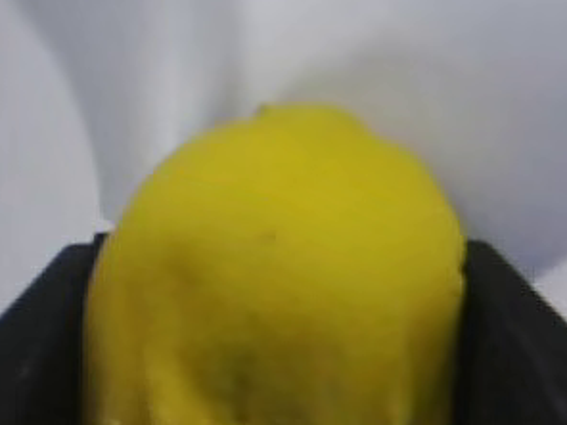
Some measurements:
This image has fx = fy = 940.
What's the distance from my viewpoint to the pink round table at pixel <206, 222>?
No pink round table in this image.
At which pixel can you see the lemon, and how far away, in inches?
<274, 337>, 3.7 inches
